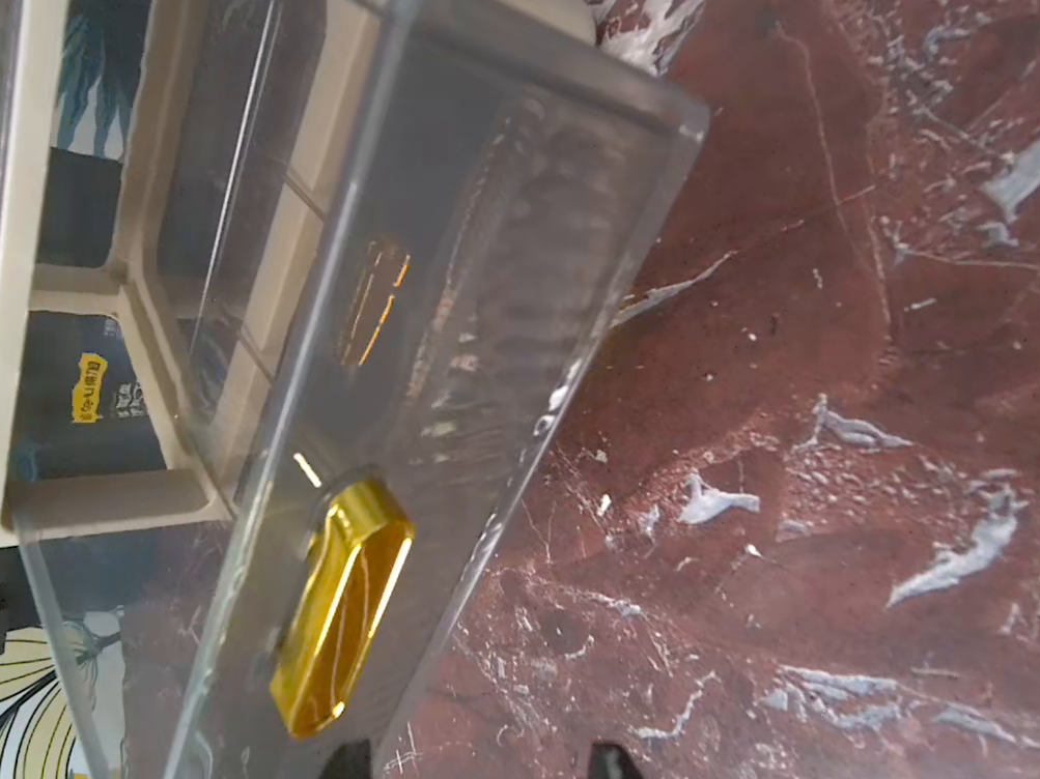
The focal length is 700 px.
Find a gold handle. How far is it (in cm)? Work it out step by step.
Location: (340, 608)
Opposite edges: (301, 595), (378, 625)
Span in the image = √((378 - 301)² + (625 - 595)²) = 83 px
True span ≈ 1.4 cm
Distance = focal length × true span / span in the image = 700 × 1.4 / 83 = 11.8 cm
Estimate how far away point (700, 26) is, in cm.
20.9
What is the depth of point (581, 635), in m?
0.24
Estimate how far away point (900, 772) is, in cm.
16.7
